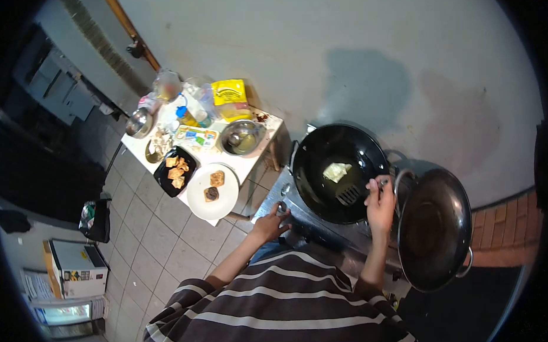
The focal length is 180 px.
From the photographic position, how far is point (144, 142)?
2.952 ft

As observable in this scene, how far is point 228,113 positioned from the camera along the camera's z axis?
2.661 ft

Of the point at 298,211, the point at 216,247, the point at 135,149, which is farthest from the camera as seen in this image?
the point at 216,247

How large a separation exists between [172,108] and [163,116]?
7.7cm

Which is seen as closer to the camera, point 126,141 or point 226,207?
point 226,207

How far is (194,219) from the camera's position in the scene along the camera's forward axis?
4.892ft

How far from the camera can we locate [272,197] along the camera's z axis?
738 millimetres

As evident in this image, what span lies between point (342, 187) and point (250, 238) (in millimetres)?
335

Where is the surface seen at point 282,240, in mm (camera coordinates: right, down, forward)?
(29, 242, 599)

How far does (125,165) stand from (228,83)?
193.0 cm

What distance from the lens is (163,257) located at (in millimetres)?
1349

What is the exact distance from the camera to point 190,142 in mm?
795

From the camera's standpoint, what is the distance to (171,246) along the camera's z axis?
1.392 meters

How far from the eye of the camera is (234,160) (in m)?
0.825

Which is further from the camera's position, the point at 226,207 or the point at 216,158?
the point at 216,158

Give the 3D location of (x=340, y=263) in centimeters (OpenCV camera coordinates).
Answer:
(25.5, 35.6, 60.0)

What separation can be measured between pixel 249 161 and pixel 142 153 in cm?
69.6

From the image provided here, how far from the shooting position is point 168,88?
93.9 cm

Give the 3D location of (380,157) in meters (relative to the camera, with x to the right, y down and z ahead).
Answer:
(0.354, -0.042, 0.532)

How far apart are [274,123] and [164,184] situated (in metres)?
0.635

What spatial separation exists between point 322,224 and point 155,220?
164.0 centimetres

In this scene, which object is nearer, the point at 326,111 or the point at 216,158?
the point at 326,111

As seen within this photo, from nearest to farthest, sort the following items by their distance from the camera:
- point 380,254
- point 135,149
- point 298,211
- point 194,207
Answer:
point 380,254, point 298,211, point 194,207, point 135,149
